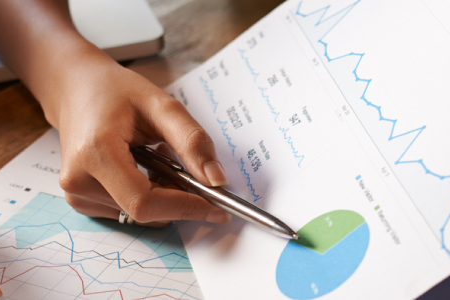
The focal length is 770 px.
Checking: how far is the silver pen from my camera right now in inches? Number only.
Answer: 18.2
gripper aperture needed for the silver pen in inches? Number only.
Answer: 0.3
